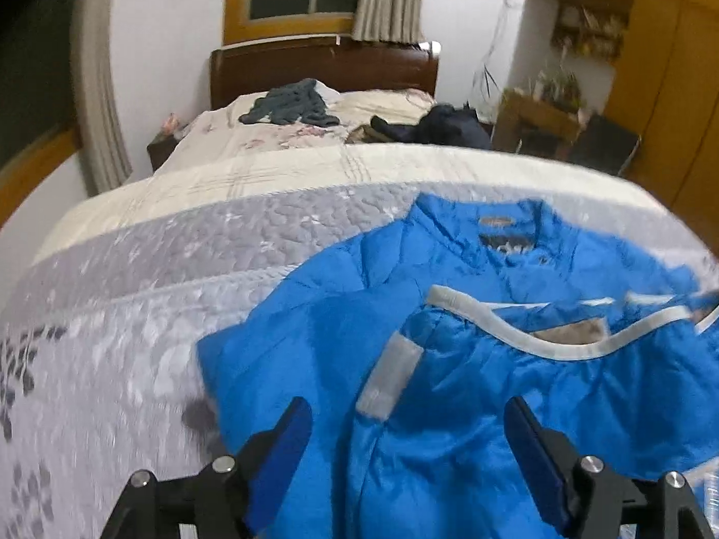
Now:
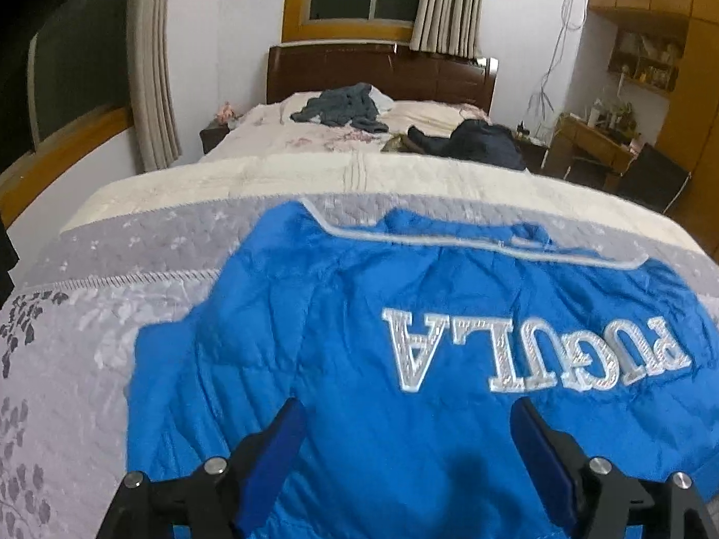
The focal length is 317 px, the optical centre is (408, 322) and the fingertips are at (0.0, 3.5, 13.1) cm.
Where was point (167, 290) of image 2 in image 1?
[199, 299]
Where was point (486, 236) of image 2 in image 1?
[500, 215]
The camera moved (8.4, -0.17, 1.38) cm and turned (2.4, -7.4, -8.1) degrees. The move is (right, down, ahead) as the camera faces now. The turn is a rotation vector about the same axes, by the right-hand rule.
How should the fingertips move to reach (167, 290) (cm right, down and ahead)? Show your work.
Match in image 1: (199, 299)
Lens distortion: too large to triangulate
Depth by eye ≈ 23.1 cm
Right of the camera ≈ -22.4 cm
Down from the camera ≈ -3.0 cm
Offset = (right, down, depth) - fingertips = (-22.4, -3.0, 23.1) - (0.0, 3.5, 13.1) = (-22.4, -6.5, 10.0) cm
Is that point where the fingertips would close? no
